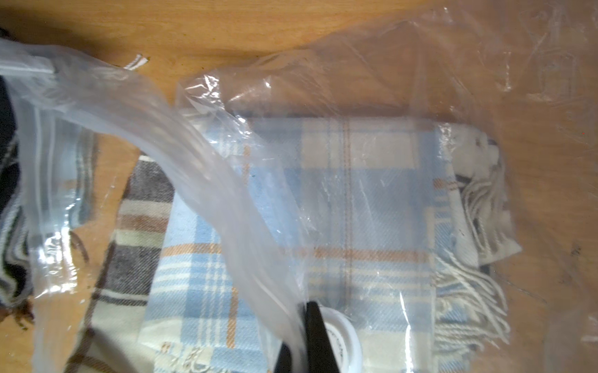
Operator: How far does pixel (64,191) lie from the point of view of this shot?
Robot: 27.7 cm
Operator: What's the depth of pixel (34,346) in this frame?
Robot: 25.8 cm
Operator: the depth at pixel (541,124)?
Robot: 26.6 cm
Operator: If I'm looking through this camera, how far away is pixel (335,157)?
Robot: 22.3 cm
Operator: Let me know the depth of pixel (74,148).
Robot: 28.5 cm
